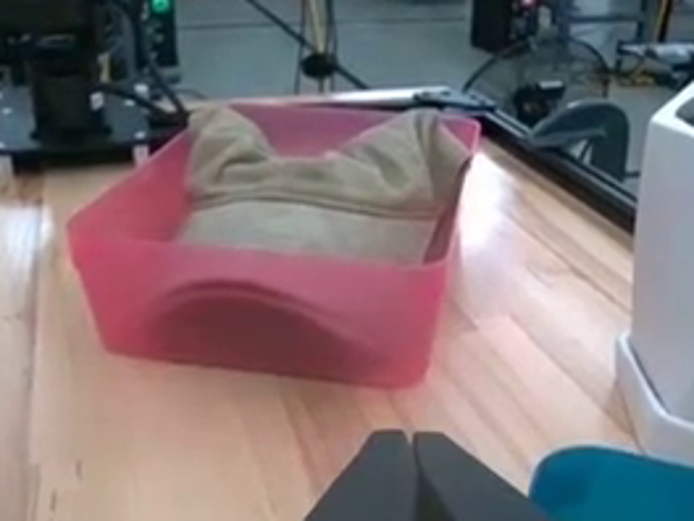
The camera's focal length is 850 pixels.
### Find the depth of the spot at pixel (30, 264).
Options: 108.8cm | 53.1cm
53.1cm

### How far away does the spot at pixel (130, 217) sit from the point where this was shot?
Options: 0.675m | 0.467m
0.467m

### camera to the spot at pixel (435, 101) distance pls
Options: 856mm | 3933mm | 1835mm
856mm

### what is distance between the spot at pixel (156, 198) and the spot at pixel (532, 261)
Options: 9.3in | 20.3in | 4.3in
9.3in

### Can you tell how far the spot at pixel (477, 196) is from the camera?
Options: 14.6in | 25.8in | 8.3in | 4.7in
25.8in

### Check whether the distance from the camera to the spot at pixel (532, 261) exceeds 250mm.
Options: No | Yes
Yes

